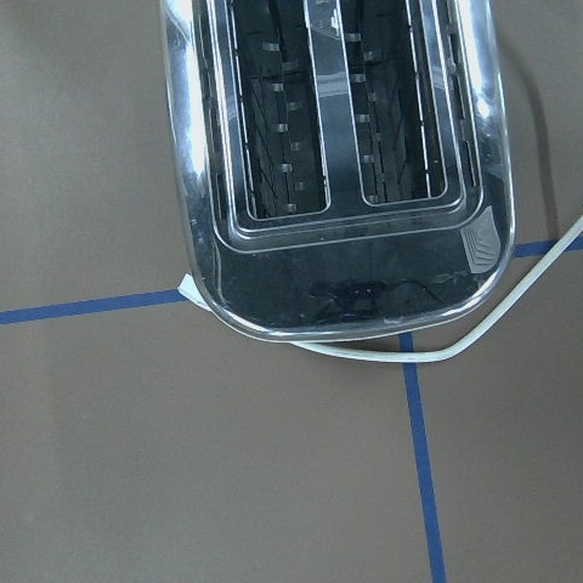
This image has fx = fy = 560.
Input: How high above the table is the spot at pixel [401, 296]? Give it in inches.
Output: The spot at pixel [401, 296] is 7.2 in above the table.
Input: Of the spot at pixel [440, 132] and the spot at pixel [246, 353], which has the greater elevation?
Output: The one that's higher is the spot at pixel [440, 132].
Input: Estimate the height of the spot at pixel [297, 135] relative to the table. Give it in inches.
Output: Measured up from the table, the spot at pixel [297, 135] is at 3.7 in.
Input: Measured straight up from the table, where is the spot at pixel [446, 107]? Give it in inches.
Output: The spot at pixel [446, 107] is 7.1 in above the table.
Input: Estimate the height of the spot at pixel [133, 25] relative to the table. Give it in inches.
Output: Measured up from the table, the spot at pixel [133, 25] is at 0.0 in.
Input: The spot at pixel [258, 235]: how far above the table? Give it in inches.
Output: Relative to the table, the height of the spot at pixel [258, 235] is 7.3 in.
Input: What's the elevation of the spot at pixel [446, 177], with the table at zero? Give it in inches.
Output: Relative to the table, the height of the spot at pixel [446, 177] is 7.2 in.
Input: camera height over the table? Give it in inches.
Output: The camera is 17.2 in above the table.
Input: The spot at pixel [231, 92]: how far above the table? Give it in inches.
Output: Measured up from the table, the spot at pixel [231, 92] is at 7.0 in.
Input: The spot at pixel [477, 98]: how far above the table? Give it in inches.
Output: The spot at pixel [477, 98] is 7.2 in above the table.
